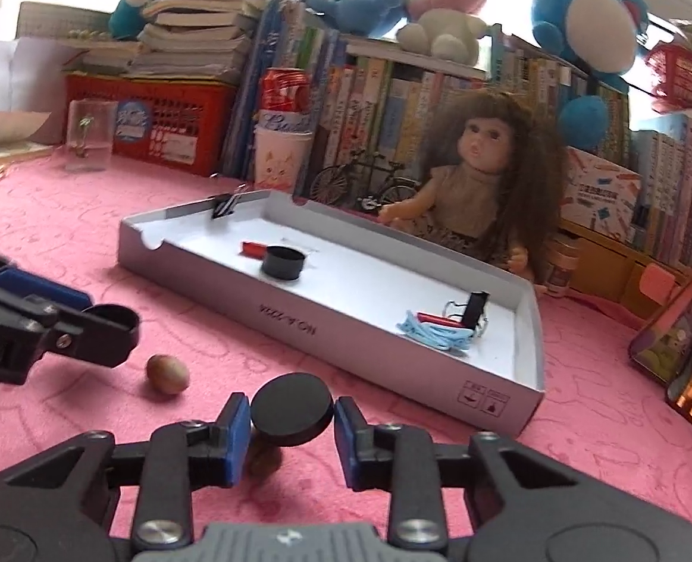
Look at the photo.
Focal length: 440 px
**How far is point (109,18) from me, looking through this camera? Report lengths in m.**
The camera is 0.702 metres from point (109,18).

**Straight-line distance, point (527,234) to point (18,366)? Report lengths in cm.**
49.3 centimetres or so.

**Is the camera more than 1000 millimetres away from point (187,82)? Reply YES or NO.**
NO

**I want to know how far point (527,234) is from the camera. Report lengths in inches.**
Its depth is about 18.9 inches.

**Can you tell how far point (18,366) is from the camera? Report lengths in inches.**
Around 3.9 inches.

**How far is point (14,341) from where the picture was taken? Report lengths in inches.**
It's roughly 3.8 inches from the lens.

